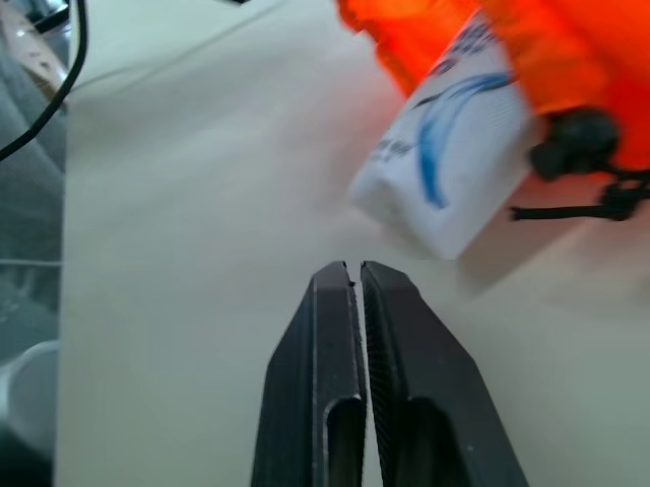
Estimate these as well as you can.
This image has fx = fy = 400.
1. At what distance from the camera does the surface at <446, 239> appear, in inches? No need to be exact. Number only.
4
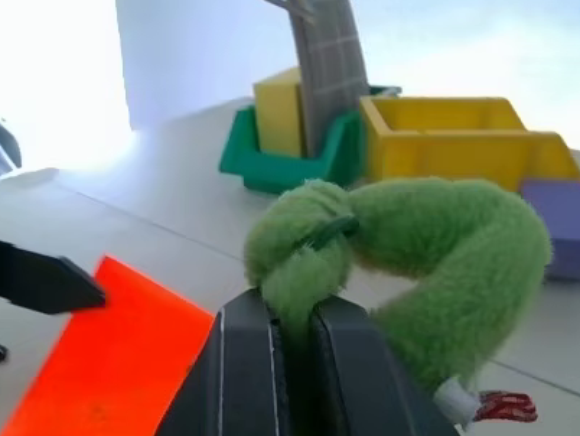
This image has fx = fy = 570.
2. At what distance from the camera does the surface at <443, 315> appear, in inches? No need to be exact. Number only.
4
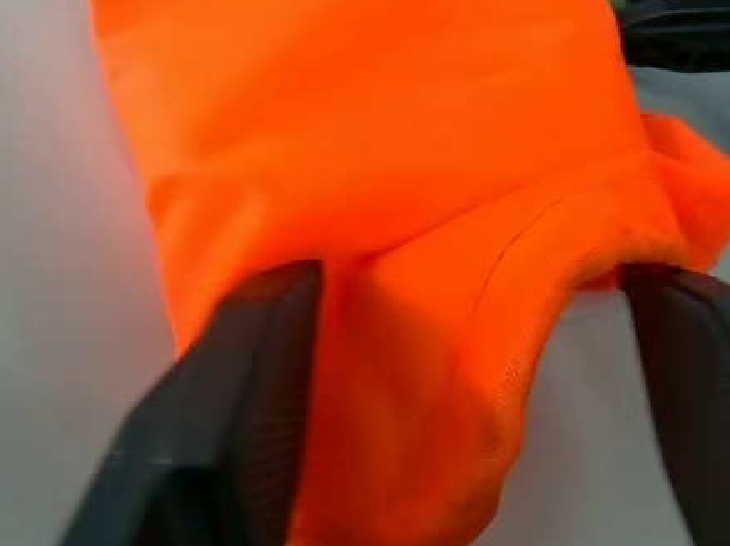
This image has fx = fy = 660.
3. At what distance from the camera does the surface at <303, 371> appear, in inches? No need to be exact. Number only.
3
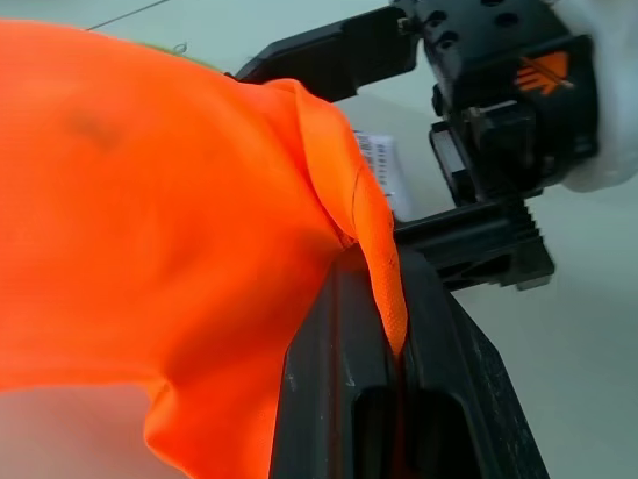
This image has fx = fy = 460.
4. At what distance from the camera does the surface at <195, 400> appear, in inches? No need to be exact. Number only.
4
